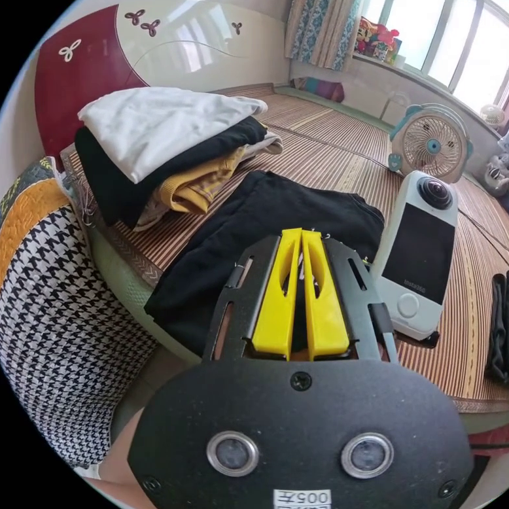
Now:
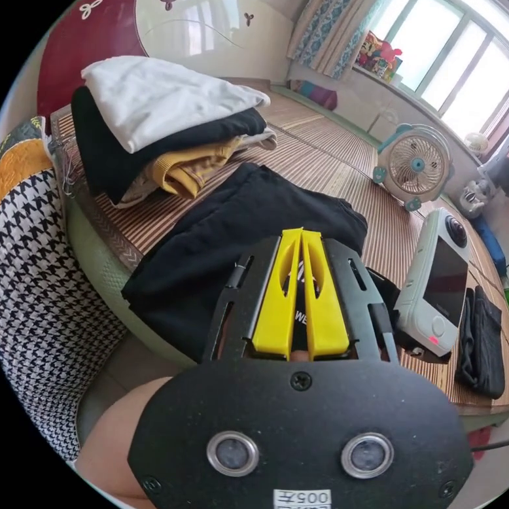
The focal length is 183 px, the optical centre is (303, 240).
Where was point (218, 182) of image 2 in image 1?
[227, 194]
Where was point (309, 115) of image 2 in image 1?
[317, 111]
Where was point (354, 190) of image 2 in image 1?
[370, 182]
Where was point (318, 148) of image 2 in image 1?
[329, 144]
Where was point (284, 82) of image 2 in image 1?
[288, 82]
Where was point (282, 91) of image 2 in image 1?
[287, 91]
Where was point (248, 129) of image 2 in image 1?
[248, 139]
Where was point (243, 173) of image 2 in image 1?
[250, 182]
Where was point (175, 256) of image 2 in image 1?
[190, 271]
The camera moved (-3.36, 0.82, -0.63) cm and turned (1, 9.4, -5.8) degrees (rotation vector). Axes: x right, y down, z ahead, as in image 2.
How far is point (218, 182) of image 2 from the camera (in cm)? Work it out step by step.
Match in image 1: (227, 194)
Lens distortion: too large to triangulate
Depth ≈ 37.0 cm
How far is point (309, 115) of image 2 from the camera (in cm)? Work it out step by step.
Match in image 1: (317, 111)
Lens distortion: too large to triangulate
Depth ≈ 102.3 cm
